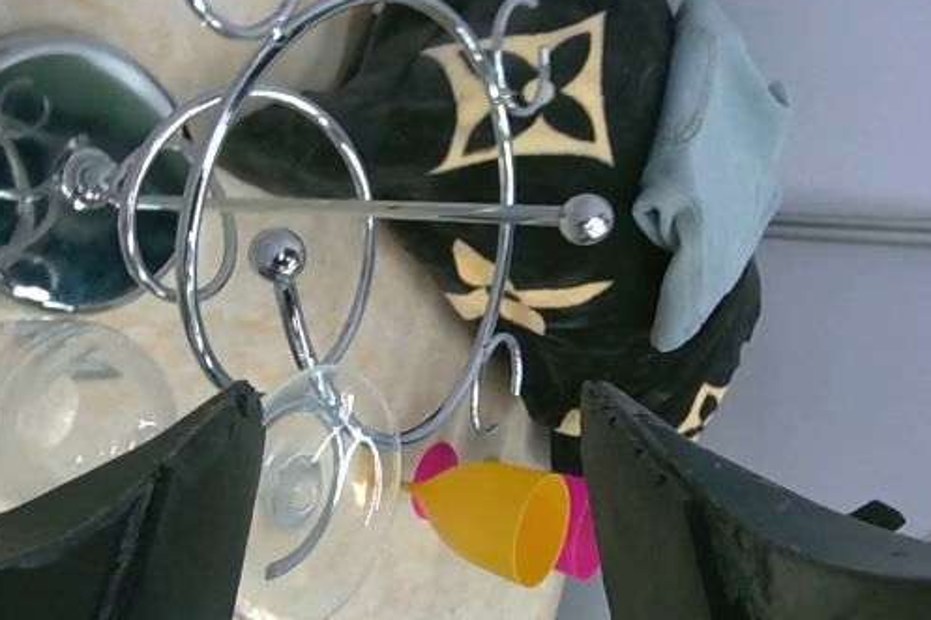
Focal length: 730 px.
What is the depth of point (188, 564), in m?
0.10
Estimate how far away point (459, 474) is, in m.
0.56
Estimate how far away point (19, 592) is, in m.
0.06
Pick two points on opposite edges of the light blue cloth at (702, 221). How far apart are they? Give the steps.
Actual size: about 25.7 cm
Endpoints: (673, 349), (743, 43)
Size in pixels = sqrt((743 - 673)^2 + (349 - 43)^2) = 314 px
